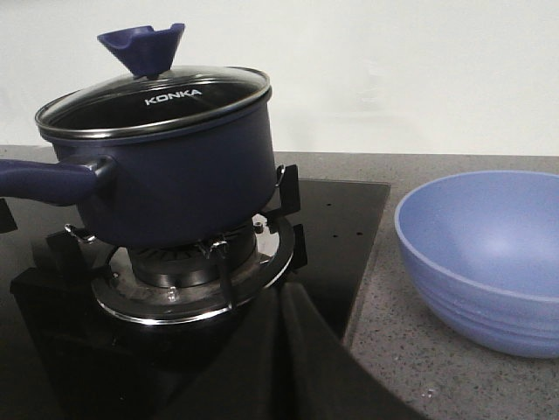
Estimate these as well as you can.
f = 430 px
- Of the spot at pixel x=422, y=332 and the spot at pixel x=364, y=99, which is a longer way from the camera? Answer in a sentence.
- My answer is the spot at pixel x=364, y=99.
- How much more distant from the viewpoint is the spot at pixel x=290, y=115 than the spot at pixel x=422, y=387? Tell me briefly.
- Looks like 35.2 cm.
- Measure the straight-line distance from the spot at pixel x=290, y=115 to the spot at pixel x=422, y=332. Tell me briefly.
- 38.7 cm or so.
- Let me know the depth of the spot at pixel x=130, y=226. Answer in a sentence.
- It's roughly 28.3 cm from the lens.
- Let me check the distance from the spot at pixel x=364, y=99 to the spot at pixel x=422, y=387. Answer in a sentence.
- It comes to 39.2 cm.
